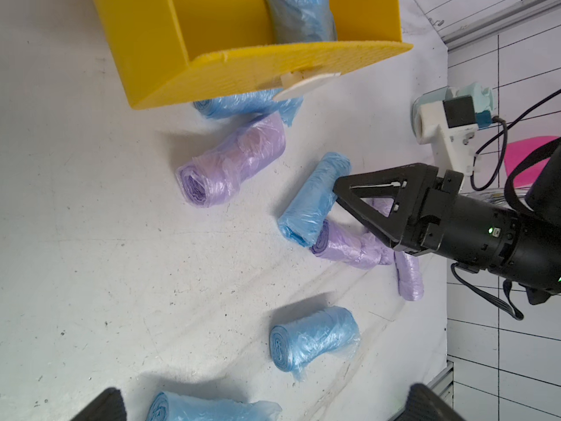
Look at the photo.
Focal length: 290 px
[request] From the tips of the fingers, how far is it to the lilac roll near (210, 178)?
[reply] Looks like 147 mm.
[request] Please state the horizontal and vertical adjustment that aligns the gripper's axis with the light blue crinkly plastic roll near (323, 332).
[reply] Move the gripper 68 mm right and 134 mm down.
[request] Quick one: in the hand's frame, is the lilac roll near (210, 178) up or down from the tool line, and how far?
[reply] The TCP, moving up or down in the gripper's frame to center on the lilac roll near (210, 178), needs to go 26 mm up.
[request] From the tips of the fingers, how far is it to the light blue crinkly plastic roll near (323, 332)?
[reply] Looks like 220 mm.
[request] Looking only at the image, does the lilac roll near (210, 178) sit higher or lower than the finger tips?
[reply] The lilac roll near (210, 178) is higher in the image.
